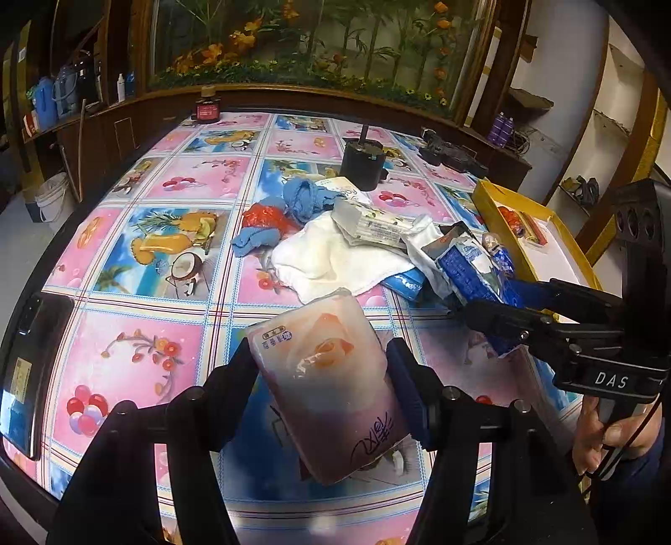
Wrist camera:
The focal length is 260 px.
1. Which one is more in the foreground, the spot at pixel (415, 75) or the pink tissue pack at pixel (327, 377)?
Between the spot at pixel (415, 75) and the pink tissue pack at pixel (327, 377), the one closer to the camera is the pink tissue pack at pixel (327, 377).
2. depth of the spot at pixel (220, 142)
In camera coordinates, the spot at pixel (220, 142) has a depth of 0.395 metres.
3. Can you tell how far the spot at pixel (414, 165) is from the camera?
Seen from the camera, the spot at pixel (414, 165) lies at a depth of 0.452 metres.
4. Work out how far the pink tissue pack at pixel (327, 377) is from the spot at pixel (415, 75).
The direct distance between the pink tissue pack at pixel (327, 377) and the spot at pixel (415, 75) works out to 1.576 metres.
